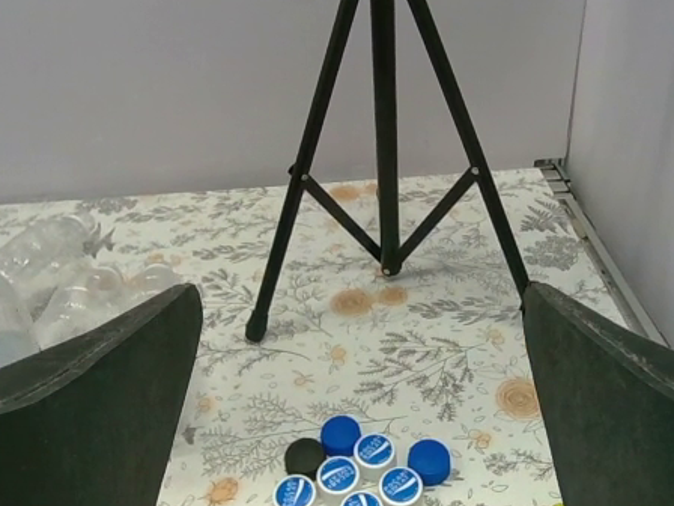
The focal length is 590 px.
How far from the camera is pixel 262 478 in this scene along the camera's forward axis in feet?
1.414

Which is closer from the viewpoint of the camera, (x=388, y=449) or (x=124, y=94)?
(x=388, y=449)

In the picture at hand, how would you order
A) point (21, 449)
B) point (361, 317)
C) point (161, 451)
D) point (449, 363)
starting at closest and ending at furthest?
point (21, 449) < point (161, 451) < point (449, 363) < point (361, 317)

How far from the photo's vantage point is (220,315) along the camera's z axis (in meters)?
0.573

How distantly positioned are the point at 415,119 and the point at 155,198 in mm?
346

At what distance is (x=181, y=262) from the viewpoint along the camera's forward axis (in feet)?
2.121

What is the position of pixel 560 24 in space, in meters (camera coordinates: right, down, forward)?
(0.260, -0.265, 0.661)

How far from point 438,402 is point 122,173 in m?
0.521

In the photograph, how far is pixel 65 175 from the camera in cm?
77.7

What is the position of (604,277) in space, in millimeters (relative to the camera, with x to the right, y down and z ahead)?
(265, 25, 575)

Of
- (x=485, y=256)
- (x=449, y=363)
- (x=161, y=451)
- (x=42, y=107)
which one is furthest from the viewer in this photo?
(x=42, y=107)

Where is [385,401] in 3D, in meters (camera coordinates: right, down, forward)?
(0.039, 0.117, 0.474)

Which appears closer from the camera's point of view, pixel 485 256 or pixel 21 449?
pixel 21 449

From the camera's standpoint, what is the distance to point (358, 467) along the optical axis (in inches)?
16.37

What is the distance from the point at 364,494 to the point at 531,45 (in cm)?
53.5

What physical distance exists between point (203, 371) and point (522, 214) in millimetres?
385

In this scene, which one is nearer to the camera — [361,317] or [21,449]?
[21,449]

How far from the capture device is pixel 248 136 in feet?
2.447

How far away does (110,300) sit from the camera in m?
0.604

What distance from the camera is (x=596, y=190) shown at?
2.190 feet

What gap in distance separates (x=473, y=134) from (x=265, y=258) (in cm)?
28.1

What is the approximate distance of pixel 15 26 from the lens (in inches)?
26.18

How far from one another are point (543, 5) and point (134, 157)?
1.745 ft
